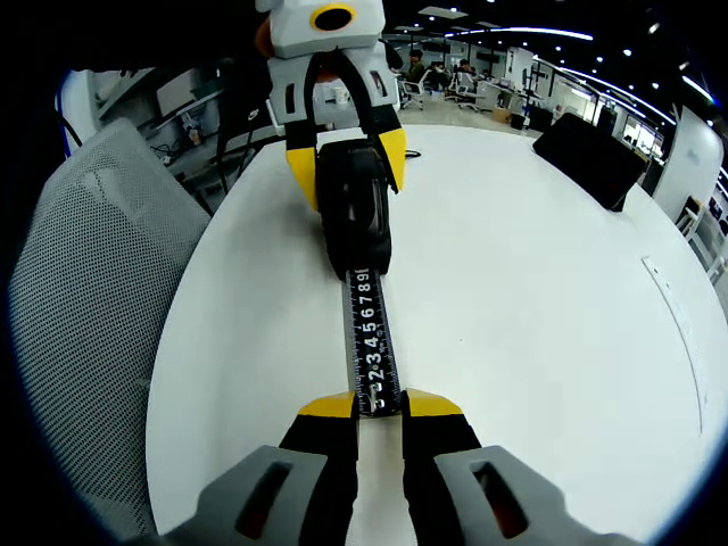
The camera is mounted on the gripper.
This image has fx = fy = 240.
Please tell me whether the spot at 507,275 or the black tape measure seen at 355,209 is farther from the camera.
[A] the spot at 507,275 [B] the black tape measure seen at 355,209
[A] the spot at 507,275
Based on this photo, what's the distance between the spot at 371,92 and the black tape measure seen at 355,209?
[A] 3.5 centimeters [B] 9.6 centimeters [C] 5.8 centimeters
[B] 9.6 centimeters
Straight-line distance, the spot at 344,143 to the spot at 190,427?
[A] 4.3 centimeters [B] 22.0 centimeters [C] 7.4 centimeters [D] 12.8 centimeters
[B] 22.0 centimeters
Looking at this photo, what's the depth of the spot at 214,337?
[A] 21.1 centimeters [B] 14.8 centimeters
[B] 14.8 centimeters
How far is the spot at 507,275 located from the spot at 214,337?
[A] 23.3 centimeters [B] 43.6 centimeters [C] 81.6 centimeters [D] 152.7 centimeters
[A] 23.3 centimeters
